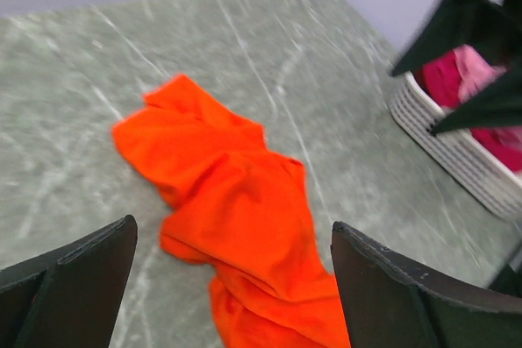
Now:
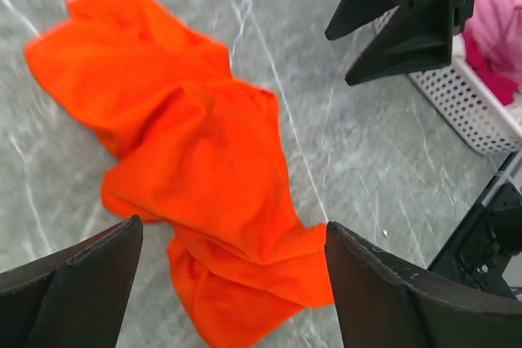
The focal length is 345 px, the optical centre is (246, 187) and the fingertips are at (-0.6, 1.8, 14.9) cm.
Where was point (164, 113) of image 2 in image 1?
[212, 173]
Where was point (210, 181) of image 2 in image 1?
[246, 228]
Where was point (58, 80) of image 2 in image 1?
[134, 150]
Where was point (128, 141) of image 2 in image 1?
[184, 194]
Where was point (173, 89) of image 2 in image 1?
[219, 155]
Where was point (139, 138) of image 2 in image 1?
[192, 191]
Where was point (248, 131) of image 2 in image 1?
[279, 190]
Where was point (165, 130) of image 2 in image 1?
[212, 185]
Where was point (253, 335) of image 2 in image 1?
out of view
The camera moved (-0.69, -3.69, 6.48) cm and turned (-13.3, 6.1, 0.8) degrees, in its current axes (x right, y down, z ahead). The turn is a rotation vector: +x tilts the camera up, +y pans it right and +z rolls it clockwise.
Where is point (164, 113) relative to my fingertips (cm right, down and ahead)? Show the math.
Match in image 1: (212, 173)
Lens distortion: small
Corrected for the turn = (212, 173) rotated by (13.3, -6.1, -0.8) degrees = (171, 90)
Parallax in y = 90 - 113 = -23 px
Pixels from centre = 90 - 187 = -97 px
Depth = (focal length · move down - pixels from centre · move ahead) / parallax = (345 · (-3.69) - (-97) · 6.48) / (-23) = (-1273.05 - (-628.56)) / (-23) = -644.49 / (-23) = 28.0 cm
Right of the camera = (x - centre x) · depth / focal length = (164 - 246) · 28.0 / 345 = -6.7 cm
Down from the camera = (y - centre y) · depth / focal length = (113 - 187) · 28.0 / 345 = -6.0 cm
Offset = (right, down, depth) - fingertips = (-6.7, -6.0, 28.0) - (-0.6, 1.8, 14.9) = (-6.1, -7.8, 13.1) cm
If I closed now, would that point be between the fingertips? no
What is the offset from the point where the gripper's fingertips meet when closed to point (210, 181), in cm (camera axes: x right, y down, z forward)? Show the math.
Match in image 1: (246, 228)
Lens distortion: small
Corrected for the turn = (246, 228) rotated by (13.3, -6.1, -0.8) degrees = (209, 148)
Parallax in y = 148 - 181 = -33 px
Pixels from centre = 148 - 187 = -39 px
Depth = (focal length · move down - pixels from centre · move ahead) / parallax = (345 · (-3.69) - (-39) · 6.48) / (-33) = (-1273.05 - (-252.72)) / (-33) = -1020.33 / (-33) = 30.9 cm
Right of the camera = (x - centre x) · depth / focal length = (210 - 246) · 30.9 / 345 = -3.2 cm
Down from the camera = (y - centre y) · depth / focal length = (181 - 187) · 30.9 / 345 = -0.5 cm
Offset = (right, down, depth) - fingertips = (-3.2, -0.5, 30.9) - (-0.6, 1.8, 14.9) = (-2.6, -2.3, 16.0) cm
If I closed now, would that point be between the fingertips? no
